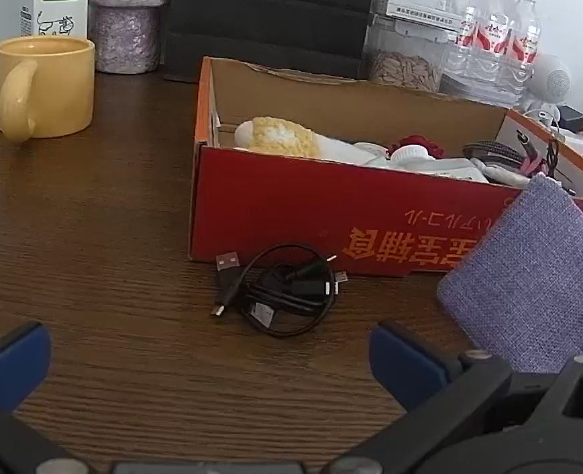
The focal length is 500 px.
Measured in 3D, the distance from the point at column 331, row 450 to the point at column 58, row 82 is 35.2 cm.
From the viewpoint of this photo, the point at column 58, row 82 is 37.2 cm away.
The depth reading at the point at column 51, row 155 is 36.6 cm.
